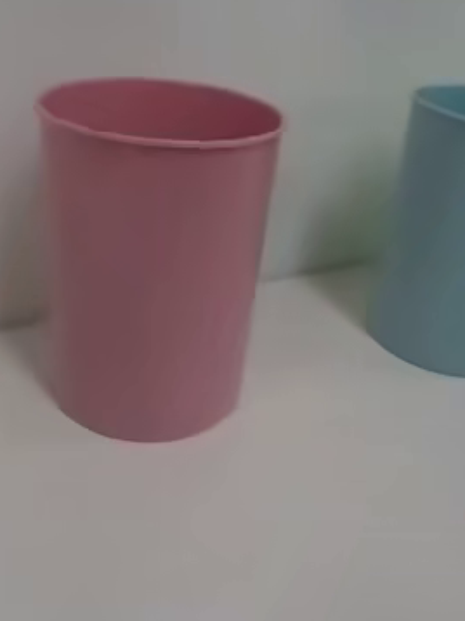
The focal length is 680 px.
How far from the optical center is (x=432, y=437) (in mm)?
530

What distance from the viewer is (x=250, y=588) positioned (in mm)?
390

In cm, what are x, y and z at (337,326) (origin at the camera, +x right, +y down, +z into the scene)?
(10.2, 1.6, 66.5)

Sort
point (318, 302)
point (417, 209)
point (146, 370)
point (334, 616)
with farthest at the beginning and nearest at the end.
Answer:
point (318, 302) → point (417, 209) → point (146, 370) → point (334, 616)

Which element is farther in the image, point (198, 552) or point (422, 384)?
point (422, 384)

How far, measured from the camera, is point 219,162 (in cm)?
39.1

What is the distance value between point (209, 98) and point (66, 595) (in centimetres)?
35.6

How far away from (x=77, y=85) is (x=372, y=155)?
1.131 feet

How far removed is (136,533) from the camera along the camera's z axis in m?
0.419

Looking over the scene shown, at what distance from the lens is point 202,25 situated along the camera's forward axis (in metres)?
0.561

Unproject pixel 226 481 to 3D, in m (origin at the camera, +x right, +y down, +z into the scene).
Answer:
(-0.004, 0.116, 0.466)

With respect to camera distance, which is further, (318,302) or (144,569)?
(318,302)

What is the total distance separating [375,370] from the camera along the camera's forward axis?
0.607 m

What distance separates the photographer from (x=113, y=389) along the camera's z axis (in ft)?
1.542

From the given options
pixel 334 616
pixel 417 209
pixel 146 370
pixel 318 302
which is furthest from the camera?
pixel 318 302

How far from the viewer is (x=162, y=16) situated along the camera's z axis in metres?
0.542

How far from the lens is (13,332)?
59.8cm

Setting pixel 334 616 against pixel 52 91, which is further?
pixel 52 91

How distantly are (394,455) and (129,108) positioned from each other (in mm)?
328

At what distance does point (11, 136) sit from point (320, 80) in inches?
11.33

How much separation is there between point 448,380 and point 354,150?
0.833 ft

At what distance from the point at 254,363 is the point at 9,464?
0.225 metres

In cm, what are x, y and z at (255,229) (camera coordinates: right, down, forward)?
(1.5, -5.3, 45.0)
